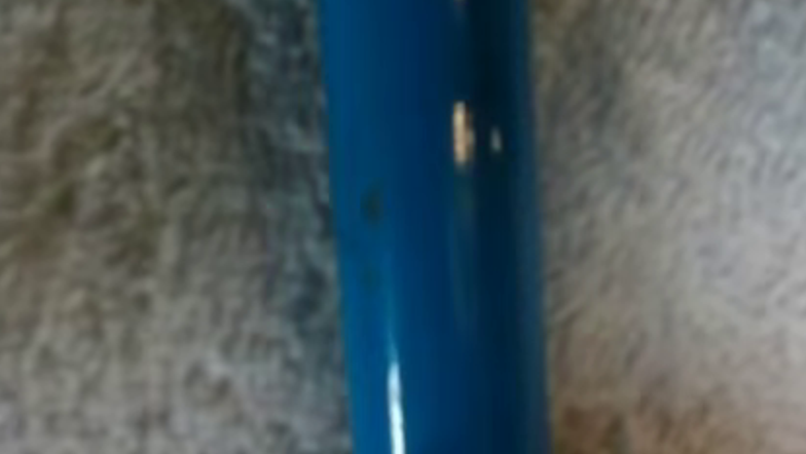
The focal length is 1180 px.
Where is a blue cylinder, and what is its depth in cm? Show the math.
Pixel: (440, 217)
Endpoints: (339, 275), (541, 265)
Span in the image = √((541 − 339)² + (275 − 265)²) = 202 px
Actual span ≈ 1.4 cm
Distance = focal length × actual span / span in the image = 1180 × 1.4 / 202 = 8.2 cm
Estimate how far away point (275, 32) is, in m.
0.10
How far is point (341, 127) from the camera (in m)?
0.08
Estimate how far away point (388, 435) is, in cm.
8.0
